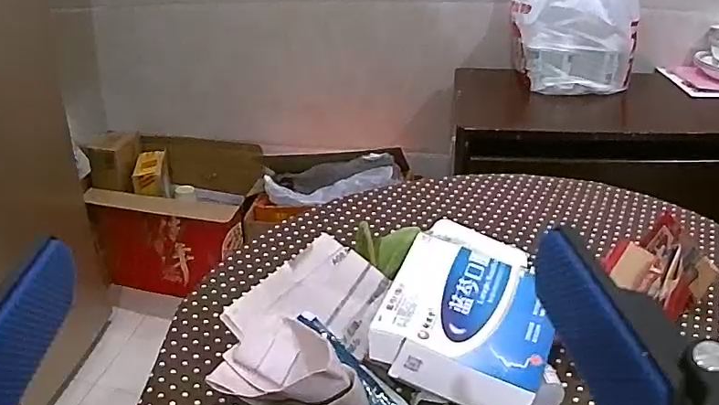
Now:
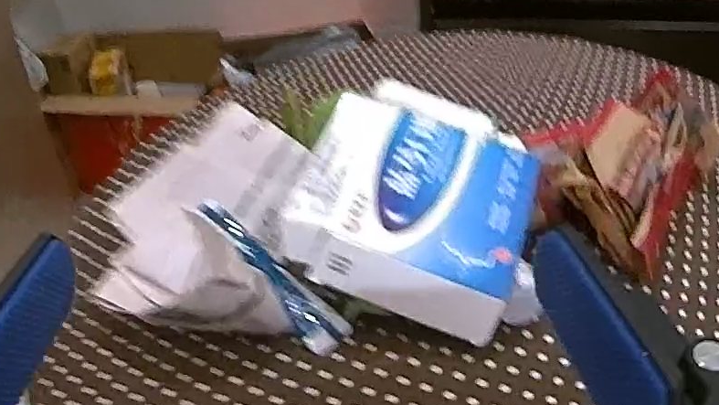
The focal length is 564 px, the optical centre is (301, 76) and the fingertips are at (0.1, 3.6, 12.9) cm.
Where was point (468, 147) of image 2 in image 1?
[511, 278]
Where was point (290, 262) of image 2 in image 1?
[371, 362]
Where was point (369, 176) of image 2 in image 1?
[437, 299]
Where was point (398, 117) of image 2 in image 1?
[459, 254]
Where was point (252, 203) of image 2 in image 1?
[338, 314]
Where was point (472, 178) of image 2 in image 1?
[514, 302]
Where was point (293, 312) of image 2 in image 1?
[372, 399]
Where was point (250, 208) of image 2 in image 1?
[336, 319]
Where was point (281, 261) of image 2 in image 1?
[363, 360]
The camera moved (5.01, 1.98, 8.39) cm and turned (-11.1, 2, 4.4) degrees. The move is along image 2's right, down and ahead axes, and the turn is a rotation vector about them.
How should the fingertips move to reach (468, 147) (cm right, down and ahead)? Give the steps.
Match in image 1: (511, 278)
Lens distortion: too large to triangulate
Depth ≈ 30.3 cm
Right of the camera ≈ 9.3 cm
Down from the camera ≈ 3.9 cm
From the fingertips = (right, down, depth) - fingertips = (9.3, 3.9, 30.3) - (0.1, 3.6, 12.9) = (9.2, 0.3, 17.4) cm
Between the fingers? no
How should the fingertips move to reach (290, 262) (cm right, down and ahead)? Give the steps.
Match in image 1: (371, 362)
Lens distortion: too large to triangulate
Depth ≈ 28.0 cm
Right of the camera ≈ -0.6 cm
Down from the camera ≈ 9.6 cm
From the fingertips = (right, down, depth) - fingertips = (-0.6, 9.6, 28.0) - (0.1, 3.6, 12.9) = (-0.7, 6.0, 15.1) cm
Between the fingers? no
